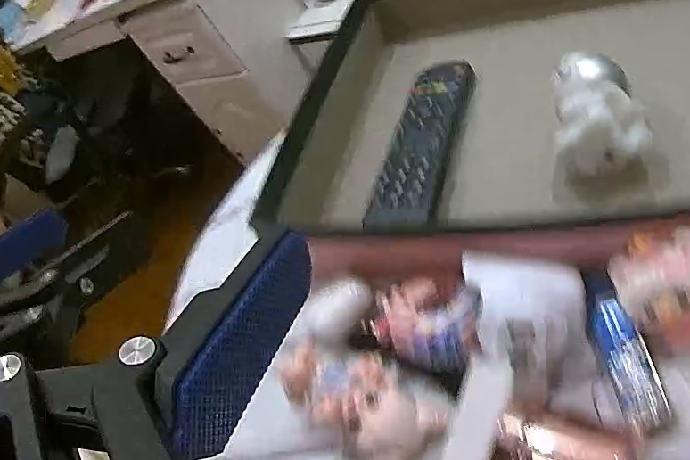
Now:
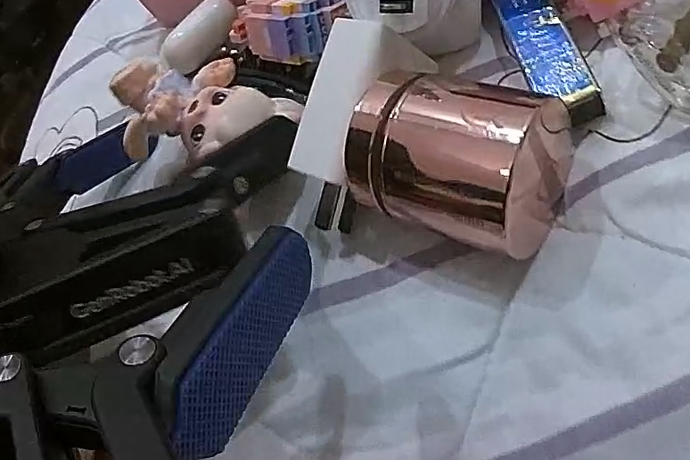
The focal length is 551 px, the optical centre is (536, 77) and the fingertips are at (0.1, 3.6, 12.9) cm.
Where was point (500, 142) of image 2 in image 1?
out of view
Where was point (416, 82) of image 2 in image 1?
[538, 417]
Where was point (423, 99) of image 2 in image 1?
[543, 431]
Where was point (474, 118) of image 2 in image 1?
[581, 447]
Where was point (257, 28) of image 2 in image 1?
[400, 336]
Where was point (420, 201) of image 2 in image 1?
out of view
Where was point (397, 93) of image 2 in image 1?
[523, 424]
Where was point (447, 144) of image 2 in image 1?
out of view
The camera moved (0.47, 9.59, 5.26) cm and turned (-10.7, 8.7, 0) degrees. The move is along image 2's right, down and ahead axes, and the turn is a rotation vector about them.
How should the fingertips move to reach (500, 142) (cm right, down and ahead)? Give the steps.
Same point in image 1: out of view, so can't triangulate
Depth by eye ≈ 13.2 cm
Right of the camera = (x - centre x) × depth / focal length = (500 - 536) × 13.2 / 551 = -0.9 cm
Down from the camera = (y - centre y) × depth / focal length = (142 - 77) × 13.2 / 551 = 1.6 cm
Offset = (right, down, depth) - fingertips = (-0.9, 1.6, 13.2) - (0.1, 3.6, 12.9) = (-1.0, -2.0, 0.3) cm
Between the fingers? no
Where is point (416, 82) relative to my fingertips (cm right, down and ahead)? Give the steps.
Same point in image 1: (538, 417)
Lens distortion: too large to triangulate
Depth by eye ≈ 15.0 cm
Right of the camera = (x - centre x) × depth / focal length = (416 - 536) × 15.0 / 551 = -3.3 cm
Down from the camera = (y - centre y) × depth / focal length = (82 - 77) × 15.0 / 551 = 0.1 cm
Offset = (right, down, depth) - fingertips = (-3.3, 0.1, 15.0) - (0.1, 3.6, 12.9) = (-3.4, -3.5, 2.1) cm
Between the fingers? no
